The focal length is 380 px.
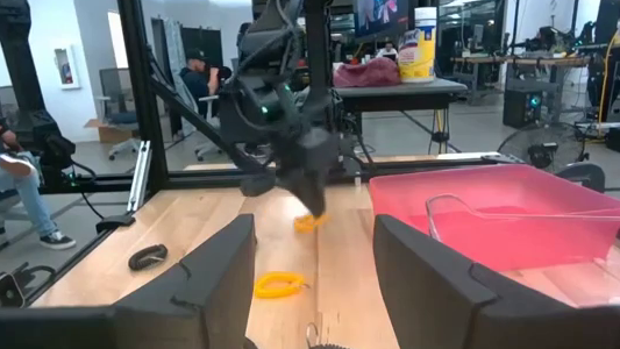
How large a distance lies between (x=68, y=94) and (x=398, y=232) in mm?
5365

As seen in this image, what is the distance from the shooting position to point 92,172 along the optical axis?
828 millimetres

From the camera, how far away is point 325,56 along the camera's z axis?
0.669m

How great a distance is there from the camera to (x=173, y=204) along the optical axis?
70.4 centimetres

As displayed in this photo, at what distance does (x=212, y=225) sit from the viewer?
60.5 centimetres

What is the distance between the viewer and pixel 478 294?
6.5 centimetres

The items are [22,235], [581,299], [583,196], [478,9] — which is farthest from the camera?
[478,9]

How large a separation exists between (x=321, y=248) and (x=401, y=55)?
2.692 feet

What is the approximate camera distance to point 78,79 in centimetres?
441.4

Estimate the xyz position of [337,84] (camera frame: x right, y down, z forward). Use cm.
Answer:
(8.3, -27.8, 116.4)

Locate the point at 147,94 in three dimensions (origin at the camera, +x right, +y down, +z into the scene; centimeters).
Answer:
(-32.3, -15.8, 71.9)

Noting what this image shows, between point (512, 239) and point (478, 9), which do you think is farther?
point (478, 9)

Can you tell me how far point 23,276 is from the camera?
41.6 cm

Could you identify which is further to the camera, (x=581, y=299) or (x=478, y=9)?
(x=478, y=9)

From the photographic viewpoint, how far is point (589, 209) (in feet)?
1.616

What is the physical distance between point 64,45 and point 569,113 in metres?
5.655

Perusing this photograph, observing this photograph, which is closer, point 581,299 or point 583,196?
point 581,299

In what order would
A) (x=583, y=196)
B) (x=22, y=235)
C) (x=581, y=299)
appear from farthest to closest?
(x=22, y=235) > (x=583, y=196) > (x=581, y=299)

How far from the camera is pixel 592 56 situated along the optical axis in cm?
378.2

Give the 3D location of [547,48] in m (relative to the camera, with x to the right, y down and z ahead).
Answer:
(2.747, -1.471, 4.518)

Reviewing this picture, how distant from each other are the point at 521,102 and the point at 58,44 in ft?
17.628

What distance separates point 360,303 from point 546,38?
5.175 m

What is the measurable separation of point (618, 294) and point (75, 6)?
5375 millimetres
